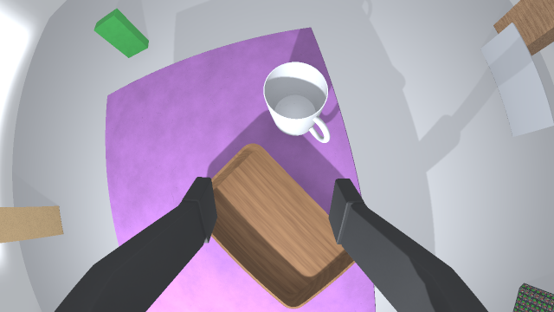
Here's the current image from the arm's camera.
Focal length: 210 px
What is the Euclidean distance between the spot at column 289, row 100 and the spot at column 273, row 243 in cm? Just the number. 28
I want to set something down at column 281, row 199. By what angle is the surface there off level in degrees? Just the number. 0
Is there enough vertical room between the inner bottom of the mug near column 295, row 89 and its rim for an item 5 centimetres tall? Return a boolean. True
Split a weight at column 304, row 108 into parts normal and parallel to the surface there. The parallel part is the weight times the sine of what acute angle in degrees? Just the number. 0
